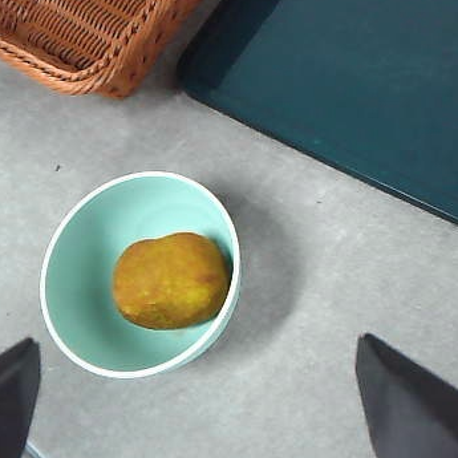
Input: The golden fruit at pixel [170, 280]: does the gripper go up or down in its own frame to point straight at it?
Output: down
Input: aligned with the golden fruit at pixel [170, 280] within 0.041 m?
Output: no
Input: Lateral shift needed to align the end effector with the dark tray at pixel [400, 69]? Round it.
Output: right by 13 cm
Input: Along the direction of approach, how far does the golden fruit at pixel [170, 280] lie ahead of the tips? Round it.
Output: ~20 cm
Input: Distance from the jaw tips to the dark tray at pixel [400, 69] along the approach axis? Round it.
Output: ~29 cm
